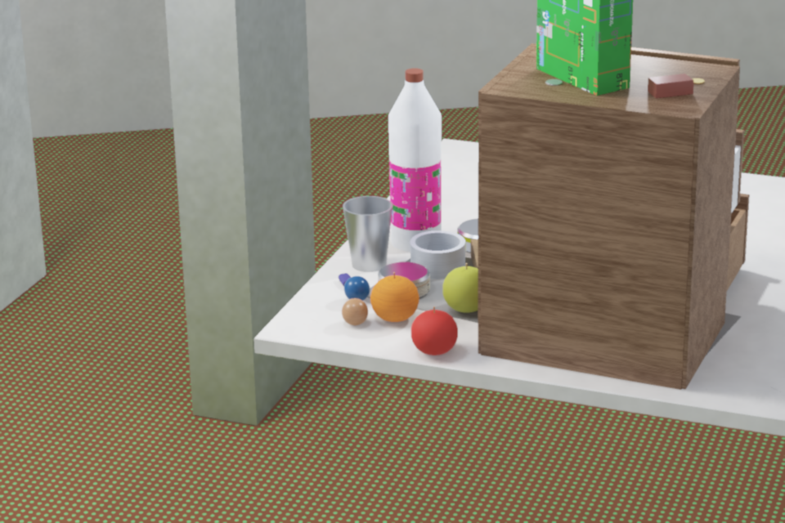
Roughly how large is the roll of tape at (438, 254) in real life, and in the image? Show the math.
Physical size ≈ 9.0 cm
Opposite edges: (410, 254), (464, 254)
Size in the image = 464 − 410 = 54 px
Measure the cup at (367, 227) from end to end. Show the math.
Physical size ≈ 12.9 cm
Opposite edges: (367, 196), (367, 271)
Size in the image = 271 − 196 = 75 px
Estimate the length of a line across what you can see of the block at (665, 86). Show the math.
Physical size ≈ 6.6 cm
Opposite edges: (647, 88), (694, 83)
Size in the image = √((694 − 647)² + (88 − 83)²) = 47 px
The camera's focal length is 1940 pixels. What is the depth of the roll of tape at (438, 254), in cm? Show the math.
Depth = focal length × physical size ÷ size in the image = 1940 × 9.0 ÷ 54 = 323.3 cm
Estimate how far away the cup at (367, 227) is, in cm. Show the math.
Depth = focal length × physical size ÷ size in the image = 1940 × 12.9 ÷ 75 = 333.7 cm
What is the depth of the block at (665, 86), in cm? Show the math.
Depth = focal length × physical size ÷ size in the image = 1940 × 6.6 ÷ 47 = 272.4 cm
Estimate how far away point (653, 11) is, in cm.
643.9
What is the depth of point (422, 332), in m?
2.94
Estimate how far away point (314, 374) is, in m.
4.75
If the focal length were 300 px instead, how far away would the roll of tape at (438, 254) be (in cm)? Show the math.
Depth = focal length × physical size ÷ size in the image = 300 × 9.0 ÷ 54 = 50.0 cm
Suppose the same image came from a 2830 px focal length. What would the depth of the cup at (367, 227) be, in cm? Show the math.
Depth = focal length × physical size ÷ size in the image = 2830 × 12.9 ÷ 75 = 486.8 cm
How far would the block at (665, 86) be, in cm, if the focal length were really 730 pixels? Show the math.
Depth = focal length × physical size ÷ size in the image = 730 × 6.6 ÷ 47 = 102.5 cm
